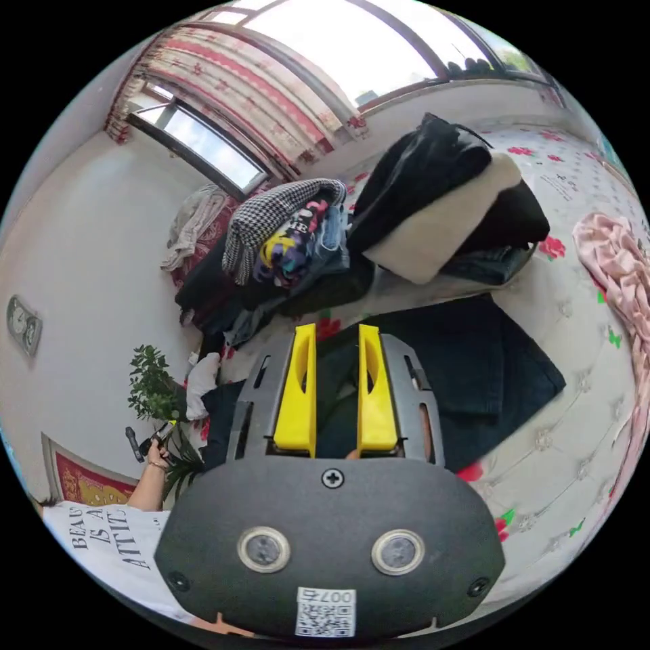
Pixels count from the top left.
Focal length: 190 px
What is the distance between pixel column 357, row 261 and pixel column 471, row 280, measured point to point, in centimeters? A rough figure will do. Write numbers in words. twenty-nine centimetres
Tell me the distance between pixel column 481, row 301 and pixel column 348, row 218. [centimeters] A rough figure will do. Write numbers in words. forty-two centimetres
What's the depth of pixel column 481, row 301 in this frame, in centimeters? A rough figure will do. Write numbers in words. thirty-one centimetres
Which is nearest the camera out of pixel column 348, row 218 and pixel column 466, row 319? pixel column 466, row 319
